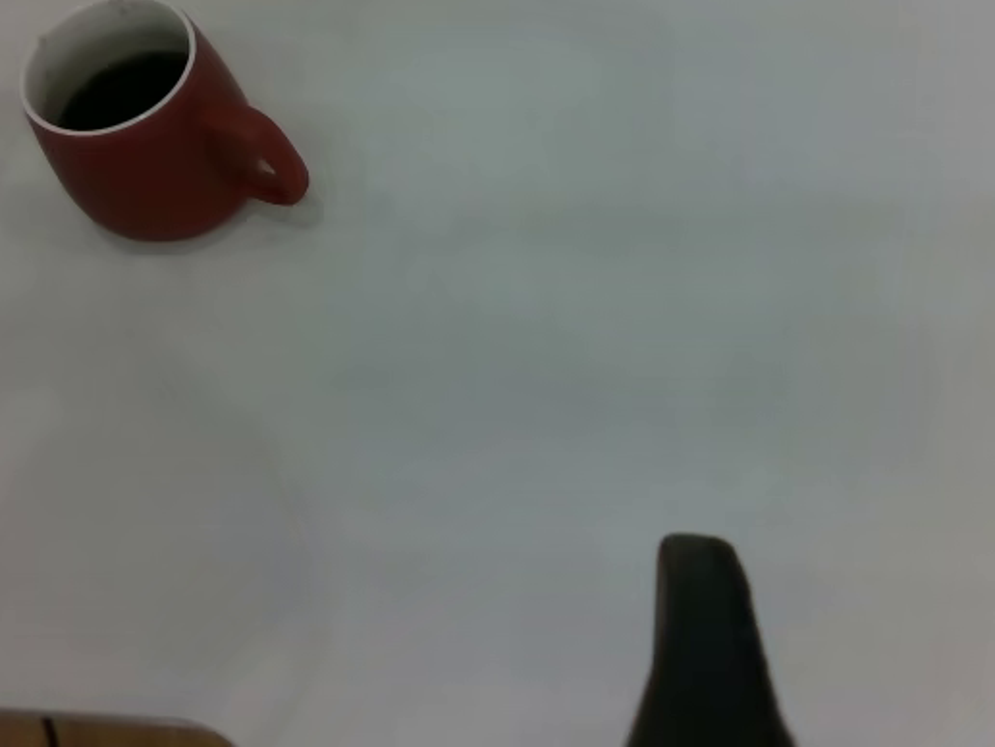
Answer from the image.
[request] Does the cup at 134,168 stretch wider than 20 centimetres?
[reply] no
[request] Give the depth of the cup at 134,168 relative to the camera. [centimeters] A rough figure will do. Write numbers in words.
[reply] fifty-one centimetres
